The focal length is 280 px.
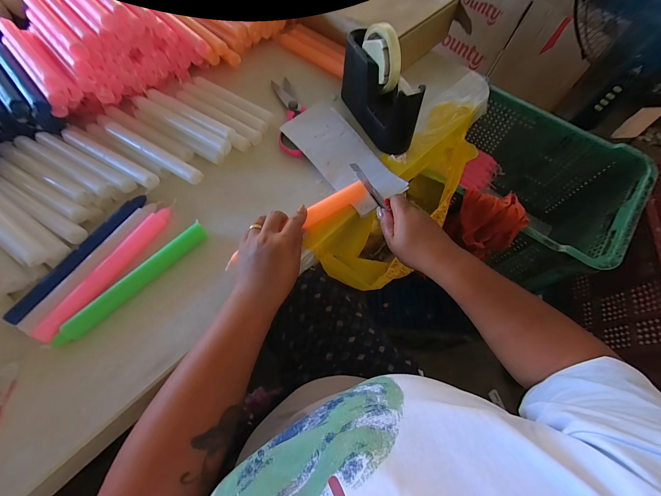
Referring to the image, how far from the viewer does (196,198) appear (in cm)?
41.9

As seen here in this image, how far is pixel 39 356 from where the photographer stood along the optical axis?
31.9 centimetres

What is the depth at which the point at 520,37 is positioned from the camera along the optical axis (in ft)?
3.659

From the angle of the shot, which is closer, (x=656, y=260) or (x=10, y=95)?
(x=10, y=95)

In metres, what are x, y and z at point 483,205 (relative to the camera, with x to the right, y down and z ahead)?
(0.320, -0.089, 0.584)

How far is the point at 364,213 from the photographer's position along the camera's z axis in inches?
16.36

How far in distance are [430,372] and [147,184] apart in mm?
937

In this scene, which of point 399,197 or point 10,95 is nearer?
point 399,197

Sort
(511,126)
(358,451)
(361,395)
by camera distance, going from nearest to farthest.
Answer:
(358,451)
(361,395)
(511,126)

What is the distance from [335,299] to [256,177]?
256mm

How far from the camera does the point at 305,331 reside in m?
0.490

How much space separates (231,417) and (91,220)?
0.345 meters

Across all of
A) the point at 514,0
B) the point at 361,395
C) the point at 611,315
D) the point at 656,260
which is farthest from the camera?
the point at 514,0

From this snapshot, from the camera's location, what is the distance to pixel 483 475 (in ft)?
0.555

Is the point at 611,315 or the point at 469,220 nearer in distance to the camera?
the point at 469,220

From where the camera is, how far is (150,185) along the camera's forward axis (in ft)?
1.328

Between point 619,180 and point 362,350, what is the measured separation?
77.0 centimetres

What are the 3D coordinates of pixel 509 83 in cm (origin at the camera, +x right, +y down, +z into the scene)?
(77.7, -71.2, 120.9)

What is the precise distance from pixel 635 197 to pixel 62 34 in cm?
111.8

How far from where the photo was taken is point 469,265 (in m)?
0.324

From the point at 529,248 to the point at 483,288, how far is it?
420mm

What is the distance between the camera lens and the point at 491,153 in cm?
86.7

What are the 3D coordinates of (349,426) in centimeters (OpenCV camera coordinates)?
(1.5, 13.5, 21.2)
